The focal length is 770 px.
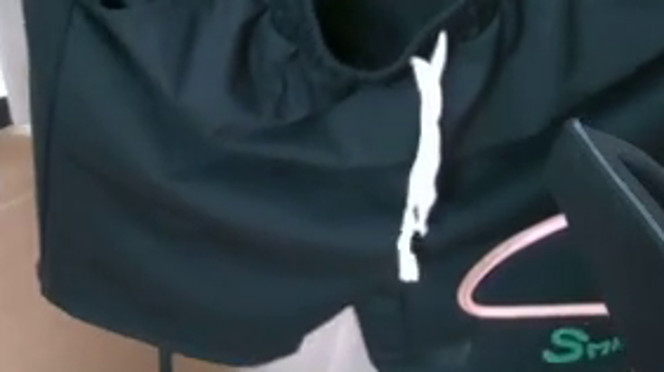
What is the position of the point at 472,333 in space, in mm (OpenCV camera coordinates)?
(118, 127, 683)

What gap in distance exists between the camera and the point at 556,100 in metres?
0.520

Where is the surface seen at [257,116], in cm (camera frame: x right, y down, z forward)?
(-4.6, -4.3, 47.1)

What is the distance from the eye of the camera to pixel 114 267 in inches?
23.22

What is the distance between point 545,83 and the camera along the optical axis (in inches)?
20.15

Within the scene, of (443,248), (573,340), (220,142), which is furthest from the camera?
(573,340)

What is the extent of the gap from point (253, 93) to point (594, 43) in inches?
8.44

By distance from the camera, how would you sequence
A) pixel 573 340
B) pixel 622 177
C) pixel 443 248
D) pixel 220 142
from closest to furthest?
pixel 622 177 → pixel 220 142 → pixel 443 248 → pixel 573 340

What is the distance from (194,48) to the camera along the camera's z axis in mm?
449

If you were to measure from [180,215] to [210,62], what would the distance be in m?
0.132

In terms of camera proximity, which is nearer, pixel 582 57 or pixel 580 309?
pixel 582 57

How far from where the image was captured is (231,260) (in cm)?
57.6

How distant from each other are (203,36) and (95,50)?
2.84 inches

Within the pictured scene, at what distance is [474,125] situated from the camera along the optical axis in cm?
51.0

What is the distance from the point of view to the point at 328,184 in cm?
52.6

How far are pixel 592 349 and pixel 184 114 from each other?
42.4 centimetres

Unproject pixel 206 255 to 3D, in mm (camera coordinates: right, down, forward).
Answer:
(-96, 53, 575)

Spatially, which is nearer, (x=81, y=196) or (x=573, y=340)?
(x=81, y=196)

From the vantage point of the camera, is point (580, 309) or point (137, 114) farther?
point (580, 309)

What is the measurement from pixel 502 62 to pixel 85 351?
1.163m

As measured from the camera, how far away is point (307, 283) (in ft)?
1.971

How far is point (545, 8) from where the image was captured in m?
0.484

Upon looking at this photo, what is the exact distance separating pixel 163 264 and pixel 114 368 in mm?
917
